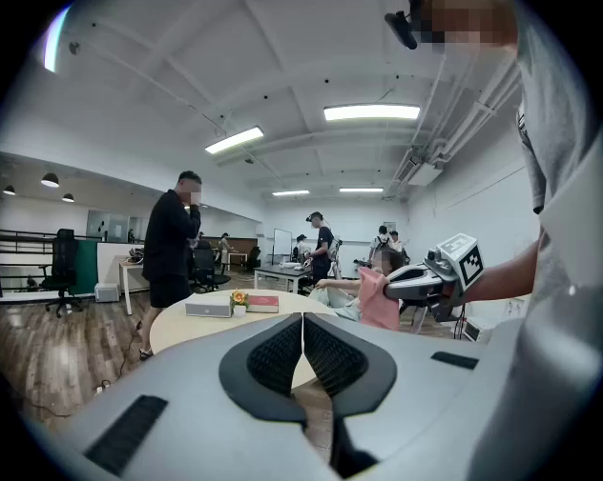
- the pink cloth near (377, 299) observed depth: 23.3 cm
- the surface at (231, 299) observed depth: 70.0 cm
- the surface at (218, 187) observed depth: 390.0 cm
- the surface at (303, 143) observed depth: 297.6 cm
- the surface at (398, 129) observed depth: 210.0 cm
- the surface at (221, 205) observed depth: 409.3 cm
